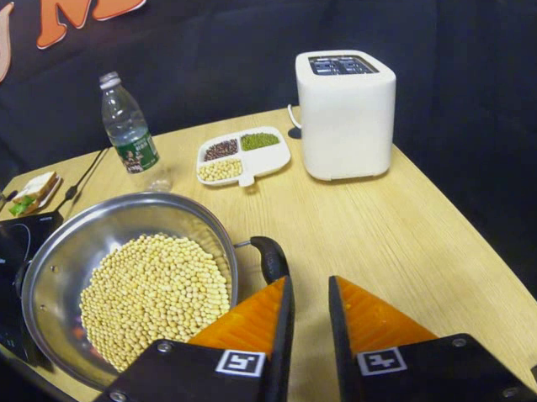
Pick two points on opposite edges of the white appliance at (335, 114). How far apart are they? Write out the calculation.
Real size ≈ 11.4 cm
Opposite edges: (301, 117), (394, 109)
Apparent size = sqrt((394 - 301)^2 + (117 - 109)^2) = 93 px
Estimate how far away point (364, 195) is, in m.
0.346
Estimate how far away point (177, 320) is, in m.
0.187
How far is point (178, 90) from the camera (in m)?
0.617
